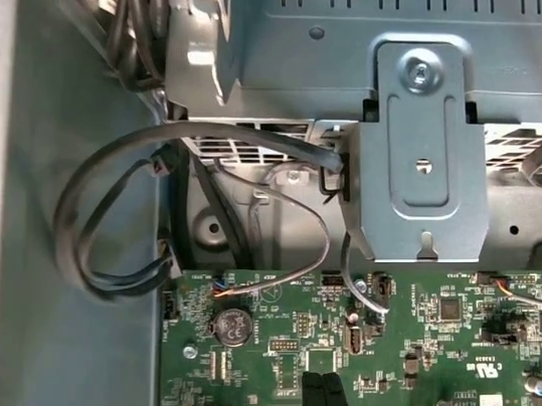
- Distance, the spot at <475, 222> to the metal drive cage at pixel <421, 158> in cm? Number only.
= 3.1
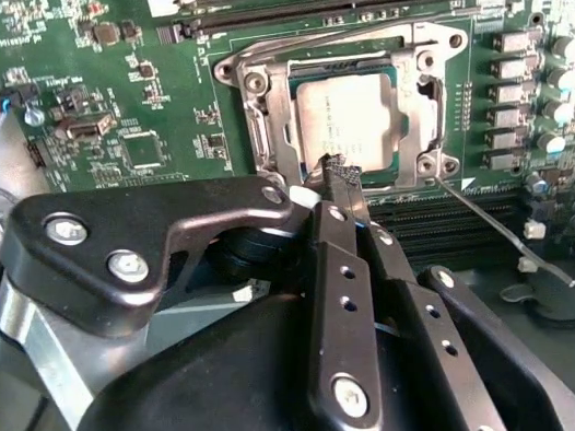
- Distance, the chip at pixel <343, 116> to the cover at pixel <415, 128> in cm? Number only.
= 3.0
